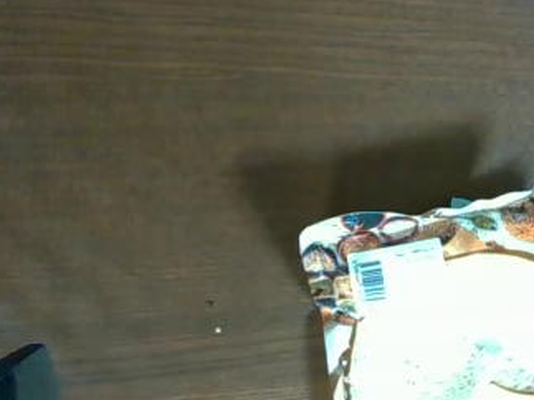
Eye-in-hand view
Does aligning the hand with the small barcode seen at [374, 286] involve moving right?
Options: Yes | No
Yes
What is the depth gap between the gripper fingertips and the small barcode seen at [374, 286], along the approach direction only?
Options: 7.8 cm | 15.7 cm | 31.8 cm
15.7 cm
